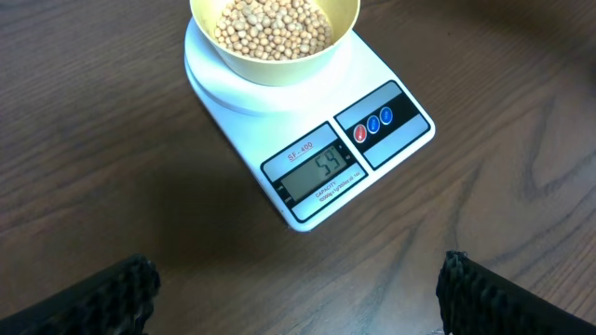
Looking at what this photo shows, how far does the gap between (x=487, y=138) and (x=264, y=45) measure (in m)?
0.213

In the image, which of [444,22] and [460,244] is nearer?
[460,244]

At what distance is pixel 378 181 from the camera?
25.5cm

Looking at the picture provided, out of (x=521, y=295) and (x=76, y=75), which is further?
(x=76, y=75)

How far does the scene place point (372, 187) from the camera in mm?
253

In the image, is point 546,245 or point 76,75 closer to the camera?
point 546,245

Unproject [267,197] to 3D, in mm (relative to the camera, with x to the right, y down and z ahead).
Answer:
(-26, 24, 246)

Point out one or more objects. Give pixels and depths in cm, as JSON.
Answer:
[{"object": "display", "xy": [315, 172], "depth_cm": 23.6}]

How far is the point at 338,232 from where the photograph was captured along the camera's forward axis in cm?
23.9

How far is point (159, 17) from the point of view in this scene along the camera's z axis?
1.000ft

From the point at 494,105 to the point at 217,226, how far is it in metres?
0.276

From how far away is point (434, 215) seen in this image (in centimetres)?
24.7

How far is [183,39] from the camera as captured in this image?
0.296 m

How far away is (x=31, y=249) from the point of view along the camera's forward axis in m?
0.224

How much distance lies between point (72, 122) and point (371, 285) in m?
0.285

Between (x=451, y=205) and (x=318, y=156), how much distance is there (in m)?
0.119

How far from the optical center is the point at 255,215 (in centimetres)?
24.0

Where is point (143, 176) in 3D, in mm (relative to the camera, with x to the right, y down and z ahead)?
(-129, 7, 247)
